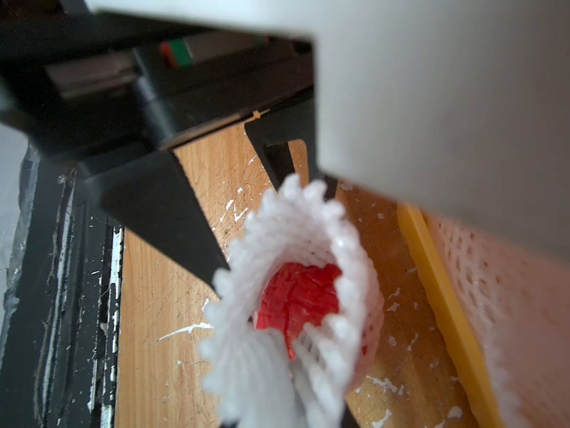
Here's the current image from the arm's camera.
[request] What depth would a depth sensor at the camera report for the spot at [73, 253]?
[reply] Approx. 252mm.
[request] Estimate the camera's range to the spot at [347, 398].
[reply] Approx. 173mm.
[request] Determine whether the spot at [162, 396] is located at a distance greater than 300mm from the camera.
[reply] No.
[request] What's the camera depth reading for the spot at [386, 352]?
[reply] Approx. 175mm.
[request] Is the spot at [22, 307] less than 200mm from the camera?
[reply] No.
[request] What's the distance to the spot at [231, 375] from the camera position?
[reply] Approx. 71mm.
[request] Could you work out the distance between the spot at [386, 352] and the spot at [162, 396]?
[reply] Approx. 179mm.
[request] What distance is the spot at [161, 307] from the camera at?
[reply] Approx. 217mm.
